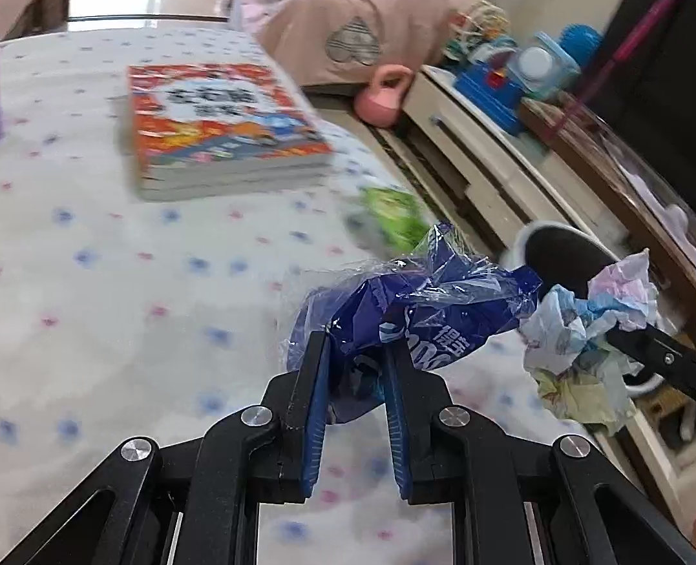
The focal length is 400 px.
Find the distance between pixel (647, 224) and the camera.
about 75.0 centimeters
Going by depth from the camera, is pixel (316, 402) the nearer one relative to pixel (600, 38)? (Y/N)
Y
Check whether the distance from the camera to pixel (324, 66) is below 270 centimeters. (Y/N)
Y
I need to know: is pixel (43, 76) nearer the camera than pixel (581, 382) is? (Y/N)
N
